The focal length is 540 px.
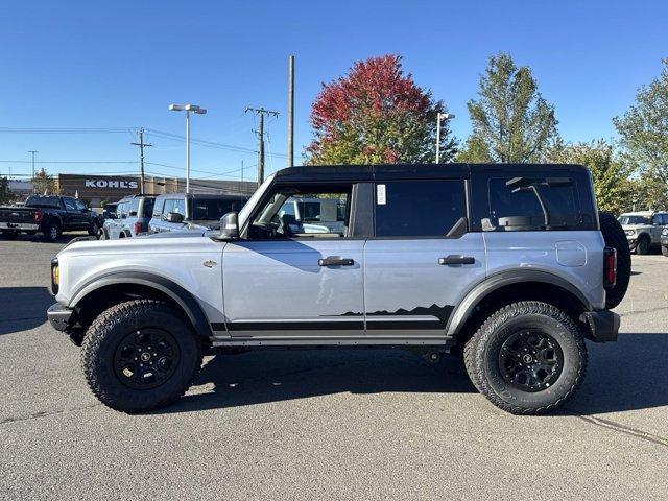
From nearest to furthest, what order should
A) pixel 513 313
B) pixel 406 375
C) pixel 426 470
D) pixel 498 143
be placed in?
pixel 426 470, pixel 513 313, pixel 406 375, pixel 498 143

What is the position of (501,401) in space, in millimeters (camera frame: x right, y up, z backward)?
(1318, -1187, -4242)

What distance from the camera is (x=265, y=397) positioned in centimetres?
460

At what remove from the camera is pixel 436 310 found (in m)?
4.25

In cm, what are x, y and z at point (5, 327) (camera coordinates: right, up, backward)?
(-431, -101, -708)

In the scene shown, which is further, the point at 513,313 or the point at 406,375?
the point at 406,375

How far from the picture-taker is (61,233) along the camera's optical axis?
22203mm

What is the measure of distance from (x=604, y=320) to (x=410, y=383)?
176 centimetres

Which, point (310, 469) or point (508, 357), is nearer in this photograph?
point (310, 469)

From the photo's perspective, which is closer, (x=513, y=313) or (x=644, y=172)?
(x=513, y=313)

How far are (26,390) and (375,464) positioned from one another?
10.5ft

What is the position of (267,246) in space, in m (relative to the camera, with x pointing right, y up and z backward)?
(-0.53, 0.03, -4.27)

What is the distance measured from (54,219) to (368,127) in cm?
1374

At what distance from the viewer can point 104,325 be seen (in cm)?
418

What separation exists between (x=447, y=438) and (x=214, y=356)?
291 centimetres

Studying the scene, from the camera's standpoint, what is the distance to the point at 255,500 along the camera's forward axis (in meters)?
2.97

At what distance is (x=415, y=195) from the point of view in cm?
437

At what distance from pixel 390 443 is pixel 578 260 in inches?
79.9

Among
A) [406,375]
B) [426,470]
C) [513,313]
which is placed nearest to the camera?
[426,470]

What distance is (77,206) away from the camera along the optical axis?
23188 millimetres

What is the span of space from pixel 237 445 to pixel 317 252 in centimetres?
152

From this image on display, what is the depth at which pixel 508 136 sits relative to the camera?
25.5 meters

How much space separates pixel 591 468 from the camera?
3.38 m
